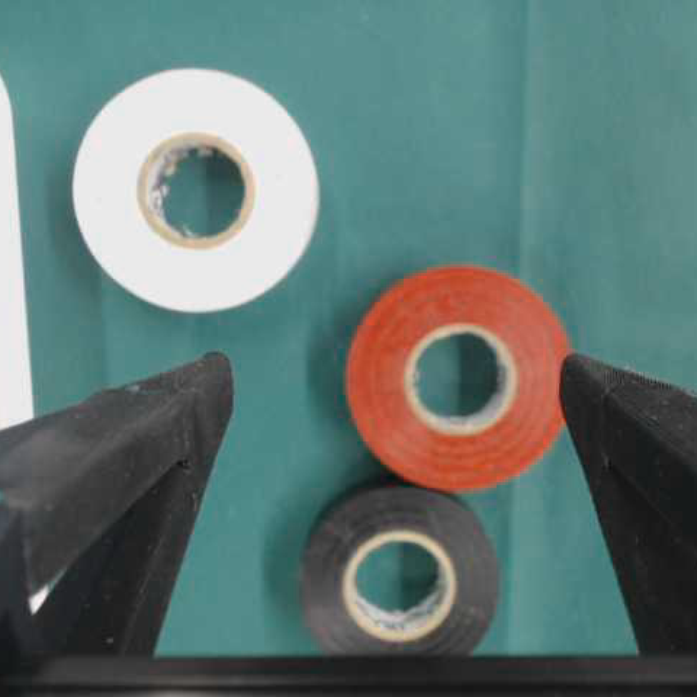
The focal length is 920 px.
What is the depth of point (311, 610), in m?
0.31
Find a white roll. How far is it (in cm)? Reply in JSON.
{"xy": [173, 112], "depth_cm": 29.5}
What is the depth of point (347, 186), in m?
0.32
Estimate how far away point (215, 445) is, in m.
0.16
